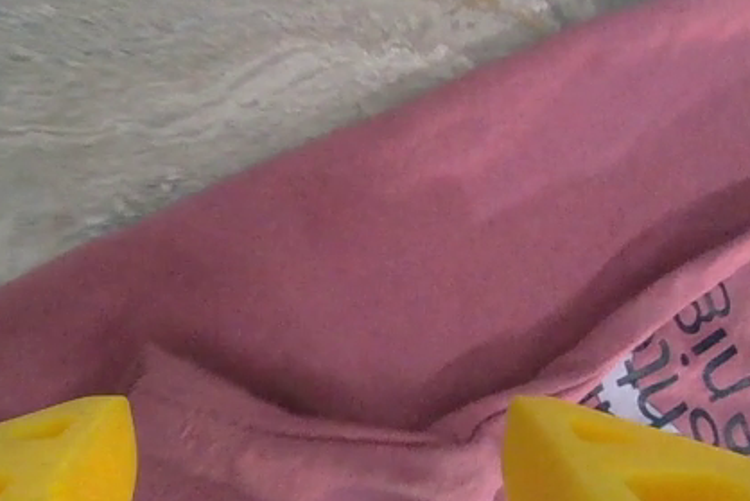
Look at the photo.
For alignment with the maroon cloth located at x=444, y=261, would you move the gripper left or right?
right
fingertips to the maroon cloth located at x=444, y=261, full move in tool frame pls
right: 3.2 cm, down: 2.5 cm, forward: 8.1 cm
